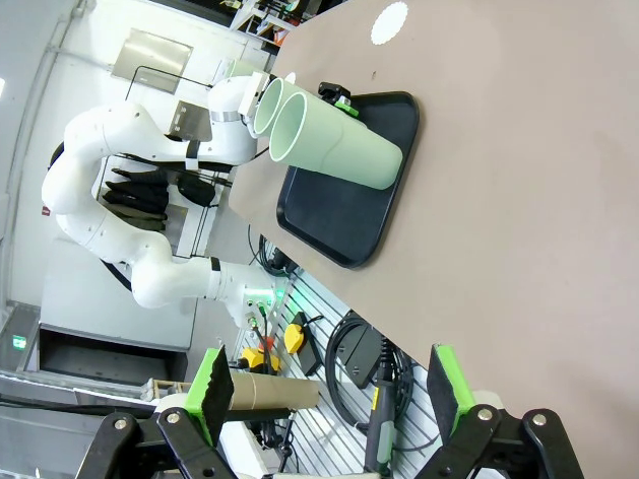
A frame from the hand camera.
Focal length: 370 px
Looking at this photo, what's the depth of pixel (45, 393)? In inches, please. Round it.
98 inches.

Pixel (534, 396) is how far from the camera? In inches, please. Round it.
10 inches.

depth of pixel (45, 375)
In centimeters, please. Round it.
302 centimeters or so.

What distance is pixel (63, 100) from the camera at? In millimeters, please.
It's roughly 3259 millimeters from the lens.

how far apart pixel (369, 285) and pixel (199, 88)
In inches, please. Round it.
roughly 161 inches

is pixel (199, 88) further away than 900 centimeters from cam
No.

